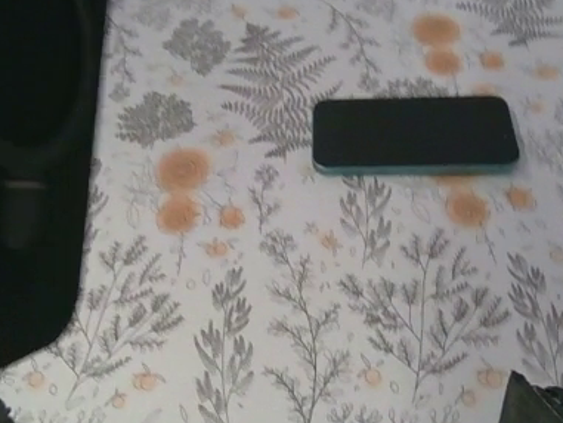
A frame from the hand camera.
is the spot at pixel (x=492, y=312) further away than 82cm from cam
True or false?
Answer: False
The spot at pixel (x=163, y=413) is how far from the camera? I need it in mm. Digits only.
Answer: 368
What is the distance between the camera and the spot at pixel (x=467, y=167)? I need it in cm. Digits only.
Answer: 45.2
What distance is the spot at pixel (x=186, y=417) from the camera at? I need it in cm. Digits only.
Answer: 36.6
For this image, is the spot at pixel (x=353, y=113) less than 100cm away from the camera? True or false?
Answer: True
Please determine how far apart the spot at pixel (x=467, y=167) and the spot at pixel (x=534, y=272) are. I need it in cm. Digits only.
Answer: 8.7
